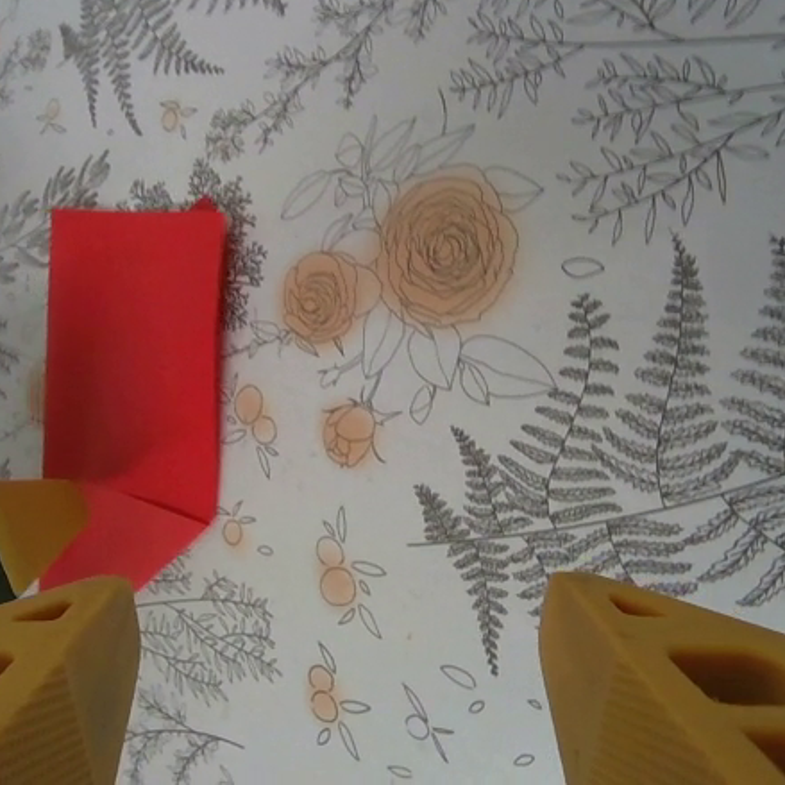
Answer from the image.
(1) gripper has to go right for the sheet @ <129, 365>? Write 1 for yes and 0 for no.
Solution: 0
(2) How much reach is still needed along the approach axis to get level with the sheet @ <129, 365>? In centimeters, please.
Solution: 15.5 cm
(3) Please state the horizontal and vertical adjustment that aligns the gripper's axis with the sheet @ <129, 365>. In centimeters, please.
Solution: 7.4 cm to the left, then 4.3 cm down
